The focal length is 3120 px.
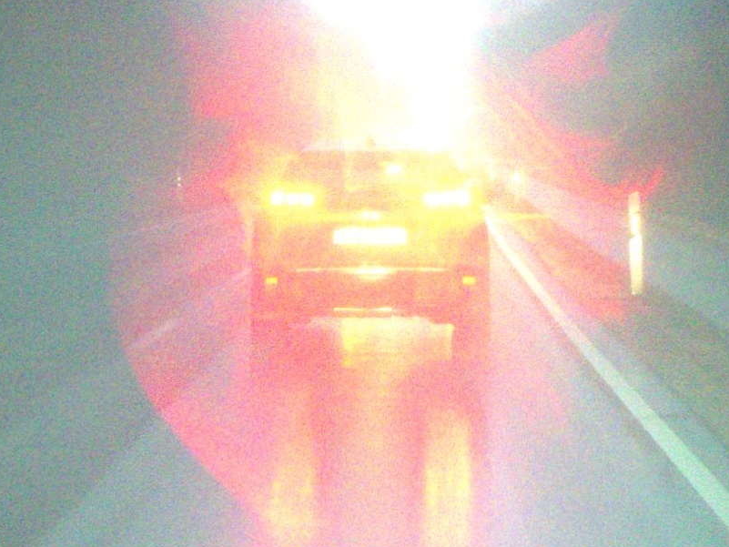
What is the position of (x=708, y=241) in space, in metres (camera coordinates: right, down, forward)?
(3.56, -0.33, 32.17)

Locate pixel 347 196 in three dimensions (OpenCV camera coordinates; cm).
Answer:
(-12, -53, 2163)

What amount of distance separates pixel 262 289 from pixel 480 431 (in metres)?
1.80

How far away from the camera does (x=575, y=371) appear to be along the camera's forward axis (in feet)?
70.5

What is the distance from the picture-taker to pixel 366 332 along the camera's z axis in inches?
856

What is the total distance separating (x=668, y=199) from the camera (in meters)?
32.2

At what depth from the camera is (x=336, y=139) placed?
71.0 feet

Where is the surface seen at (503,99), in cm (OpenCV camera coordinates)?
(97, -120, 2171)

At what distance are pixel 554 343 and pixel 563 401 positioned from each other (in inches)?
16.1

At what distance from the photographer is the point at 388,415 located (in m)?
21.7

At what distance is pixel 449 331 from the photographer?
21748mm

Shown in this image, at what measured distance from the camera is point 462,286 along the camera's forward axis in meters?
21.6

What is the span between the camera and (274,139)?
71.4 feet

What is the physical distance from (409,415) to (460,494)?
65 centimetres

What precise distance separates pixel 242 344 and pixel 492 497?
2.03 metres

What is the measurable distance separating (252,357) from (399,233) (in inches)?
52.0

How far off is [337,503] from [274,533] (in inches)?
20.8

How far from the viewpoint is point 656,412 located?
17598 mm
